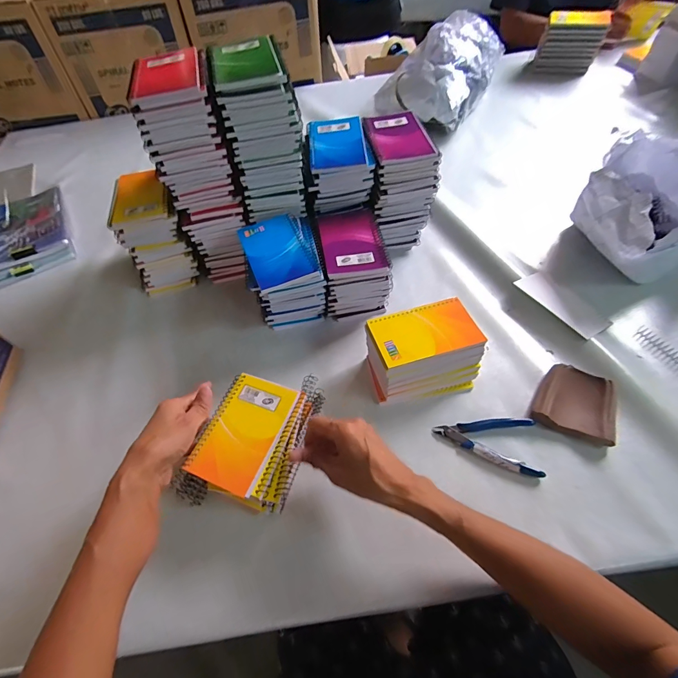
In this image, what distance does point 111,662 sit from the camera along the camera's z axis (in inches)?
9.74

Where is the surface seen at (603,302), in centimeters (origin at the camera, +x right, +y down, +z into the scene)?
(42.3, -5.7, 61.7)

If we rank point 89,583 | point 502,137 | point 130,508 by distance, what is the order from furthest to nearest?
point 502,137, point 130,508, point 89,583

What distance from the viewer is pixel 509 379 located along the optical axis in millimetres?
505

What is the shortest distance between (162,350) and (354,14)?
87.30 inches

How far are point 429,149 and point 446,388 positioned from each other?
1.122ft

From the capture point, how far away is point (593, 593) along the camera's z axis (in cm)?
29.7

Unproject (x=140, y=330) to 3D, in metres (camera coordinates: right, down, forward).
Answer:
(-0.333, -0.013, 0.585)

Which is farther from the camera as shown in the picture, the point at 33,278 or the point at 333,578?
the point at 33,278

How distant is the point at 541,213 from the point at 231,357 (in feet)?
2.08

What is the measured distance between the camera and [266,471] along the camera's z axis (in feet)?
1.23

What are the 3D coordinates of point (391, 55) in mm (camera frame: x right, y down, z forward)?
(174, -969, 1318)

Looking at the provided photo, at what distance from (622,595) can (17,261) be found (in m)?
0.99

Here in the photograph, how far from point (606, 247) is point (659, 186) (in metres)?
0.16

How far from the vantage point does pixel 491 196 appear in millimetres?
792

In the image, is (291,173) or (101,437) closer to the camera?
(101,437)

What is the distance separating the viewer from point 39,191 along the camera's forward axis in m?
0.81

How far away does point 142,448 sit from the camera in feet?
1.05

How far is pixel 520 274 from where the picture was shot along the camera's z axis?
2.042 ft

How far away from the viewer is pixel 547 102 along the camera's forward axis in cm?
99.4

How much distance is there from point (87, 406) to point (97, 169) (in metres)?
0.62

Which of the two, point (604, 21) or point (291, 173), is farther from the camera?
point (604, 21)

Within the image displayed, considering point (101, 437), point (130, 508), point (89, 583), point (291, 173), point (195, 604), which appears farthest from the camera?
point (291, 173)
